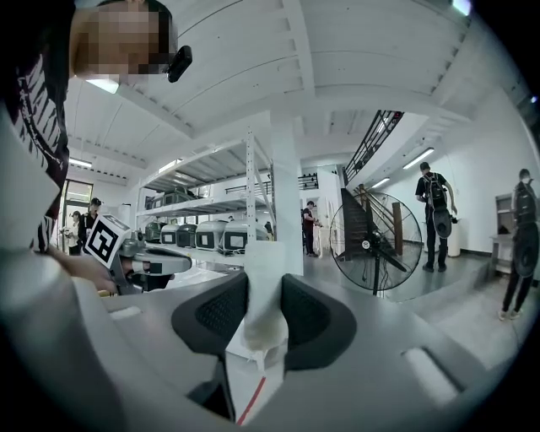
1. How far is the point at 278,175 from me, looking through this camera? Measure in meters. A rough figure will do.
1.20 m
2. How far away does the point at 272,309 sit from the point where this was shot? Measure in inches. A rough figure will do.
4 in
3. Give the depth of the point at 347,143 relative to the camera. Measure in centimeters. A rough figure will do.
535 cm
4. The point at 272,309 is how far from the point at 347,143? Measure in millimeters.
7457 mm
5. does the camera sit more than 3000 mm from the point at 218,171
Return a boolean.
false
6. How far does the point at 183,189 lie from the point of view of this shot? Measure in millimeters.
1218 mm
